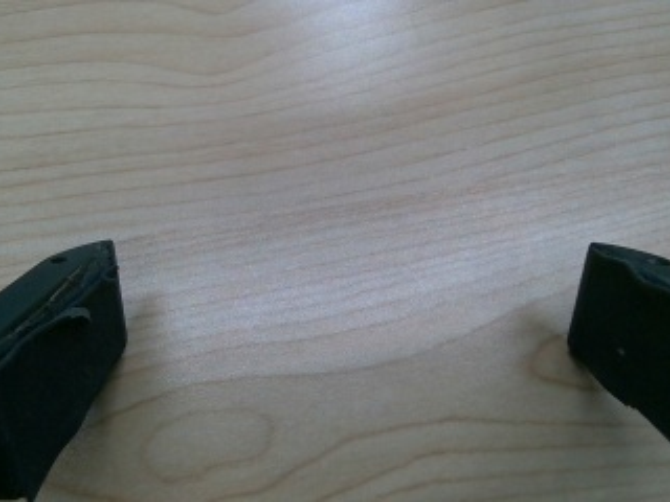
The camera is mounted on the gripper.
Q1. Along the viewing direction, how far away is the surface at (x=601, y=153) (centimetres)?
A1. It's roughly 12.1cm from the lens.

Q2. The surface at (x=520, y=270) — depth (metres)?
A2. Close to 0.107m.

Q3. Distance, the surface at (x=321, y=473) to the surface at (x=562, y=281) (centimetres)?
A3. Looks like 6.8cm.

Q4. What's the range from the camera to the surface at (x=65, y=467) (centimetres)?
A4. 8.5cm from the camera.

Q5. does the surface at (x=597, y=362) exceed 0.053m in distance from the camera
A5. Yes

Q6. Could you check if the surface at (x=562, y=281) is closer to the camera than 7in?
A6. Yes

